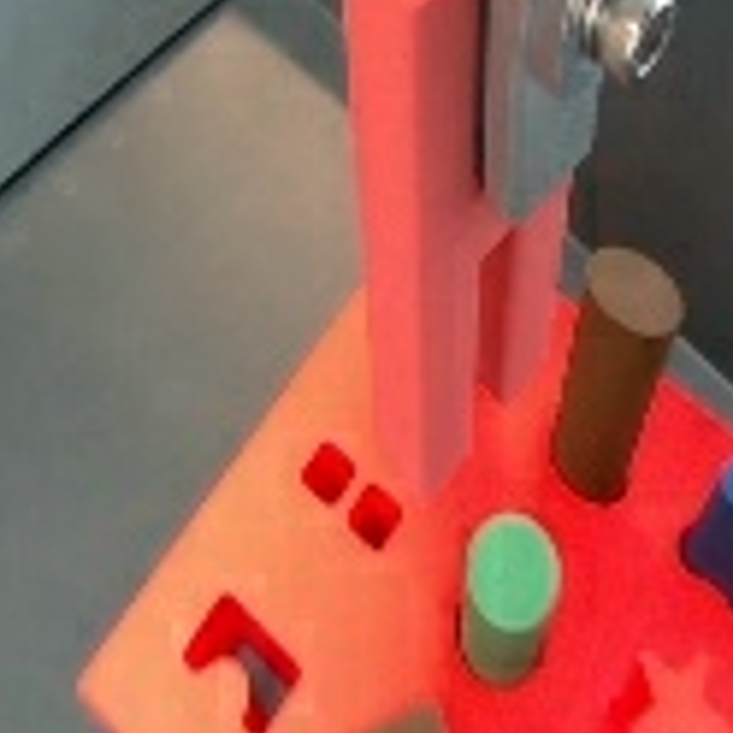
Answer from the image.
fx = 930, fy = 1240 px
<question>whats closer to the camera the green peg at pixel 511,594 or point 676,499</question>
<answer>The green peg at pixel 511,594</answer>
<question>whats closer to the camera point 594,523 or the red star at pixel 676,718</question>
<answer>The red star at pixel 676,718</answer>
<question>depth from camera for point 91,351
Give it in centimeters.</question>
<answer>48.9 centimeters</answer>
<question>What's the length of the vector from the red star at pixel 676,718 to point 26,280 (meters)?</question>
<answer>0.370 meters</answer>
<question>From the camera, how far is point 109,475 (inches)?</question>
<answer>18.2 inches</answer>
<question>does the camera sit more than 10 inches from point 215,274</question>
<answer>Yes</answer>
